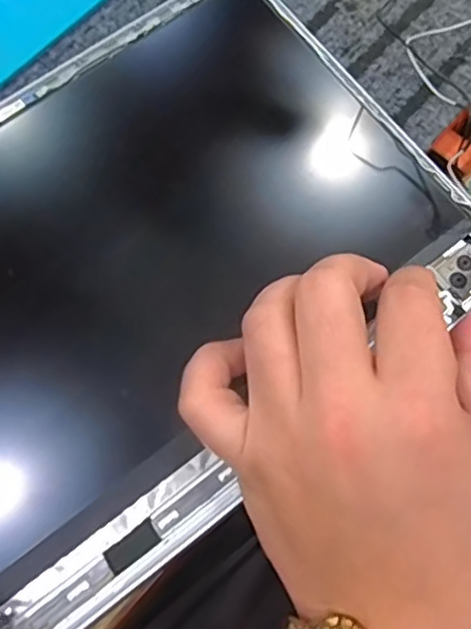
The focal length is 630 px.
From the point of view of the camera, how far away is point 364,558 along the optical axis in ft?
0.70

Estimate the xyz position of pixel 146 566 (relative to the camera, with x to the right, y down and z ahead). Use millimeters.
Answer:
(-35, 98, 266)

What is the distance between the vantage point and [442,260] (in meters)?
0.29

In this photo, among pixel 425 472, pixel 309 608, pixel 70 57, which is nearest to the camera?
pixel 425 472

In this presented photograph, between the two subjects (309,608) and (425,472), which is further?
(309,608)

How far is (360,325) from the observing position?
22.2 centimetres

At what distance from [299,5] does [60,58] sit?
0.13 metres

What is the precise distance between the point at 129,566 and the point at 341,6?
0.957ft

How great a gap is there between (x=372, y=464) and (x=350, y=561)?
36 millimetres

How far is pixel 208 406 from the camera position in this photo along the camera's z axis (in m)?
0.23

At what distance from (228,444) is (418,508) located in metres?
0.07

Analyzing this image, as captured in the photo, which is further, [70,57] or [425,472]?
[70,57]

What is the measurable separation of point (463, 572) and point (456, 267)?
129 mm

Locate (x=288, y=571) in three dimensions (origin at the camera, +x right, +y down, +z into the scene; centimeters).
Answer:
(2.0, 9.2, 24.3)

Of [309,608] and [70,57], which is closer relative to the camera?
[309,608]

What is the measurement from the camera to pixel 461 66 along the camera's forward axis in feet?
1.03

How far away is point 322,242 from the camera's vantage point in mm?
778

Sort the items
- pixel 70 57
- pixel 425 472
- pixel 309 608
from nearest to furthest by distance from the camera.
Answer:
1. pixel 425 472
2. pixel 309 608
3. pixel 70 57

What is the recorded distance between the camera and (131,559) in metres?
0.27

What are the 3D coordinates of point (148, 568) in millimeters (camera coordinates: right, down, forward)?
(-34, 99, 266)

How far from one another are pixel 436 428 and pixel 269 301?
0.07 metres

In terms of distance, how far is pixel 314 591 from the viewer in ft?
0.77

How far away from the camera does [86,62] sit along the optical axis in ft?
1.05
